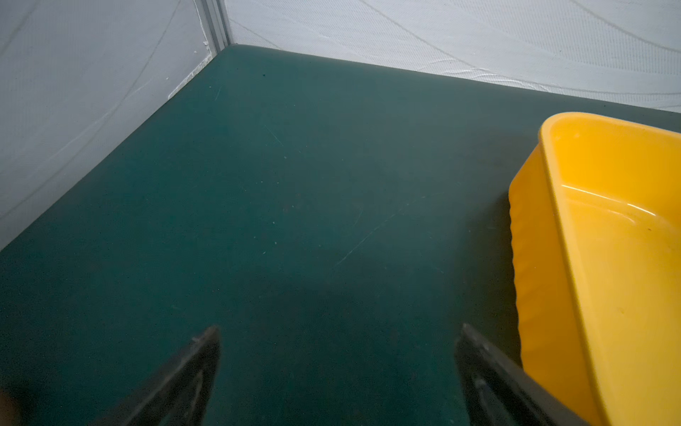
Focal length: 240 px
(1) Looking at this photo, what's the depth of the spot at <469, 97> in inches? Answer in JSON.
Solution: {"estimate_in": 13.0}
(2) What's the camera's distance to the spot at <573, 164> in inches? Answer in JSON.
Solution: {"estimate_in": 8.3}
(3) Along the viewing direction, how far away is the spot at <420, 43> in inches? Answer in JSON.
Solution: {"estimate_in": 13.9}
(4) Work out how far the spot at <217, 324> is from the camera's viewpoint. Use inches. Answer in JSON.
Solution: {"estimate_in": 6.1}
